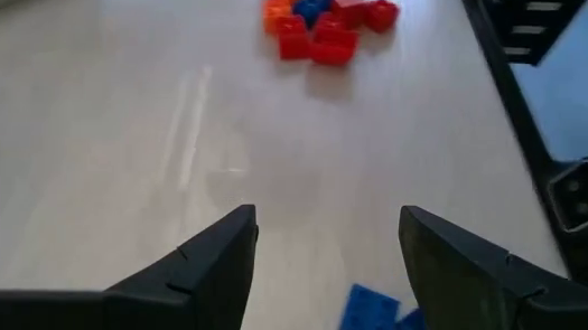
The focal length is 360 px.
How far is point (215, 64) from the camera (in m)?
0.382
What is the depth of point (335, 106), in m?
0.350
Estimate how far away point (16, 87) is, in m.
0.360
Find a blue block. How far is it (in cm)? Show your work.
Location: (372, 308)
Endpoints: (345, 312), (392, 326)
Apparent span = sqrt((392 - 345)**2 + (326 - 312)**2) = 49 px
Real span ~ 3.0 cm
Distance = focal length * real span / apparent span = 360 * 3.0 / 49 = 22.0 cm
